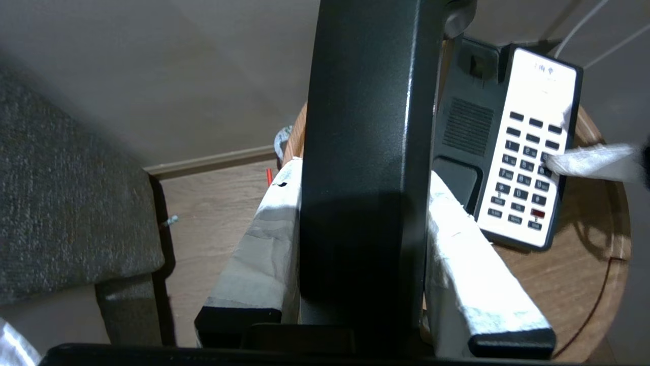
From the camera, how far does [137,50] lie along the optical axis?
434 mm

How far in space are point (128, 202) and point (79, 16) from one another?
357 mm

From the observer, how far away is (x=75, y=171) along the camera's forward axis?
47.0 cm

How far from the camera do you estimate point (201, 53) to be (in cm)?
47.2

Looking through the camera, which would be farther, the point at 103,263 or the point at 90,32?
the point at 103,263

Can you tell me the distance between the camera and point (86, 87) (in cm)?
47.9

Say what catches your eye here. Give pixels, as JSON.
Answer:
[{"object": "handset", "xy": [366, 153]}]

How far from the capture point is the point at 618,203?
0.383m

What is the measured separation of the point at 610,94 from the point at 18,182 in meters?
1.125

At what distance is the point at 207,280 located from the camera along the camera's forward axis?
0.871 m

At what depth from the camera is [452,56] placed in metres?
0.344

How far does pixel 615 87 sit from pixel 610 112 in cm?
5.7

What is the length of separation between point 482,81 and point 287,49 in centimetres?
29.8

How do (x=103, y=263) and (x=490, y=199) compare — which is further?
(x=103, y=263)

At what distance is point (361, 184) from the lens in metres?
0.103

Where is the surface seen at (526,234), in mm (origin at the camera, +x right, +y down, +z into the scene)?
(203, 48, 331)

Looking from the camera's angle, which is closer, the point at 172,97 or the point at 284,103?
the point at 172,97

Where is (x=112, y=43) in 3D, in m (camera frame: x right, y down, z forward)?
(-0.273, -0.183, 0.410)
